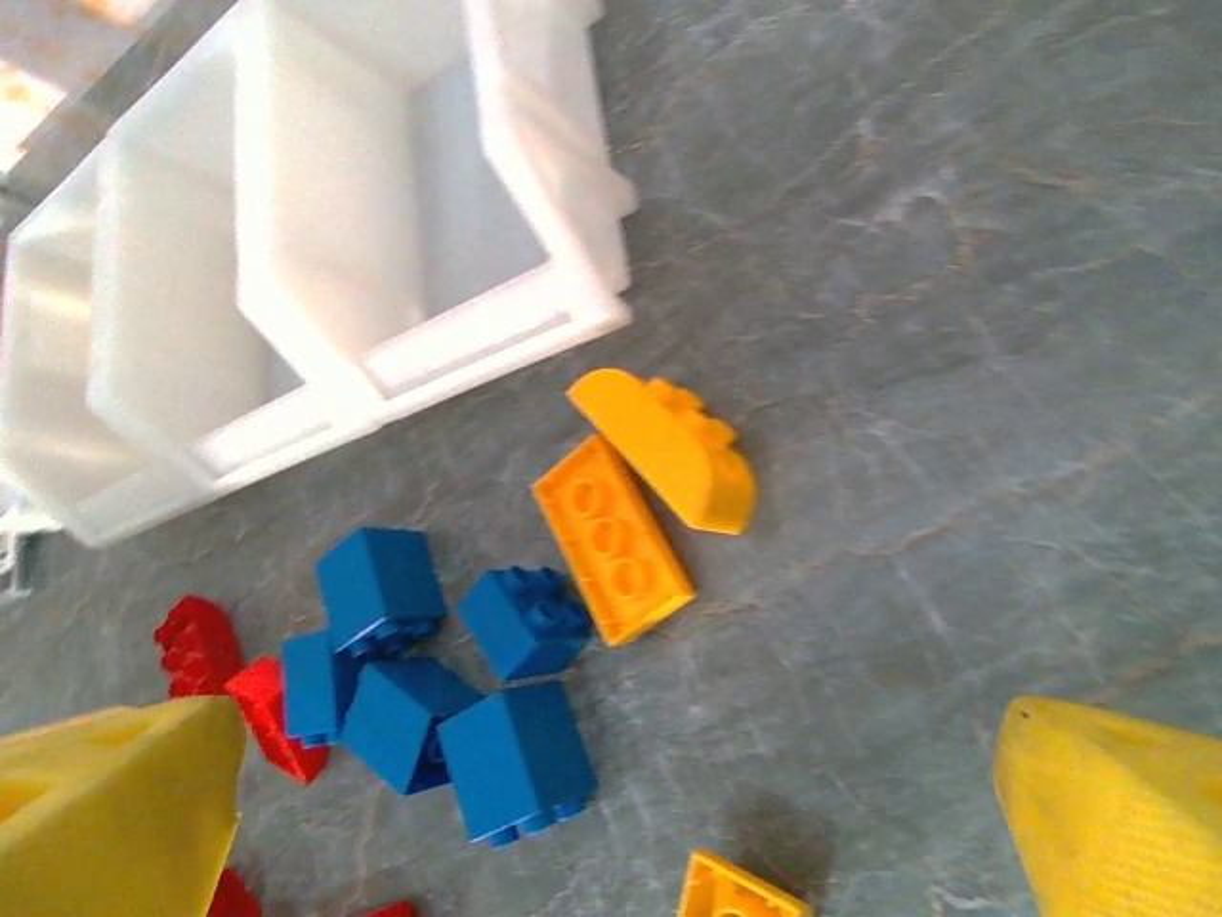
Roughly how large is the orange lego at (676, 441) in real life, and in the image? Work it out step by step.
True span ≈ 6.3 cm
Opposite edges: (609, 369), (748, 519)
Apparent span = √((748 - 609)² + (519 - 369)²) = 205 px
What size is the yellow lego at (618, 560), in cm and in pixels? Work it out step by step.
True span ≈ 6.5 cm
Opposite edges: (563, 461), (654, 623)
Apparent span = √((654 - 563)² + (623 - 461)²) = 186 px
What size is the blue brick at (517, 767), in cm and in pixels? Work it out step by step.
True span ≈ 4.2 cm
Opposite edges: (491, 697), (541, 830)
Apparent span = √((541 - 491)² + (830 - 697)²) = 142 px
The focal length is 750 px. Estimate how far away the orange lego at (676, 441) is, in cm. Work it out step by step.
Depth = focal length · true span / apparent span = 750 · 6.3 / 205 = 23.0 cm
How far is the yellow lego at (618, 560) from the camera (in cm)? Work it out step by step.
Depth = focal length · true span / apparent span = 750 · 6.5 / 186 = 26.2 cm
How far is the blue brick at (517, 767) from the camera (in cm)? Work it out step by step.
Depth = focal length · true span / apparent span = 750 · 4.2 / 142 = 22.2 cm
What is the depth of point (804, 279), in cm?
23.5
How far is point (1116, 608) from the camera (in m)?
0.178
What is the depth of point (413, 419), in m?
0.327
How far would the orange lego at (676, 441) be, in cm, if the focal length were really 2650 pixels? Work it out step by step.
Depth = focal length · true span / apparent span = 2650 · 6.3 / 205 = 81.4 cm
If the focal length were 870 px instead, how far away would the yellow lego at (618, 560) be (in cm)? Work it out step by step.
Depth = focal length · true span / apparent span = 870 · 6.5 / 186 = 30.4 cm
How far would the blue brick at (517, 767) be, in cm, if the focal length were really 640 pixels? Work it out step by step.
Depth = focal length · true span / apparent span = 640 · 4.2 / 142 = 18.9 cm
